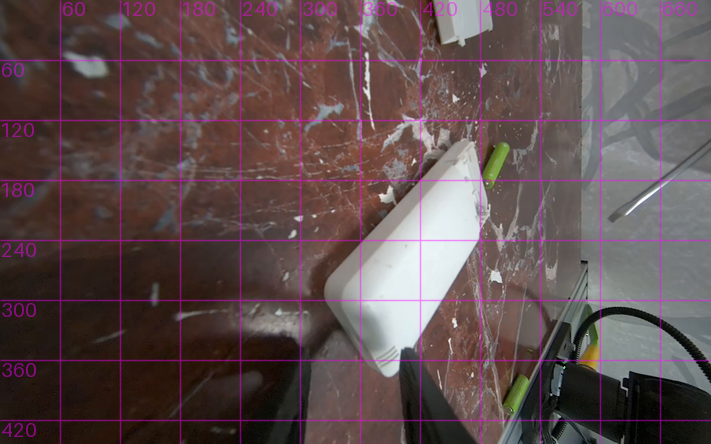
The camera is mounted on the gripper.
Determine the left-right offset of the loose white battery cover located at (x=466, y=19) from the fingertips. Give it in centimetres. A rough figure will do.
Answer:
right by 7 centimetres
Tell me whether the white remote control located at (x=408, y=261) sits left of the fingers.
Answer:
nope
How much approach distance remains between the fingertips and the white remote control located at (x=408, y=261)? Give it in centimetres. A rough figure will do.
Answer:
about 3 centimetres
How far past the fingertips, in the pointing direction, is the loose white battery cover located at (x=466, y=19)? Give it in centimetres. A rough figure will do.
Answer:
about 13 centimetres
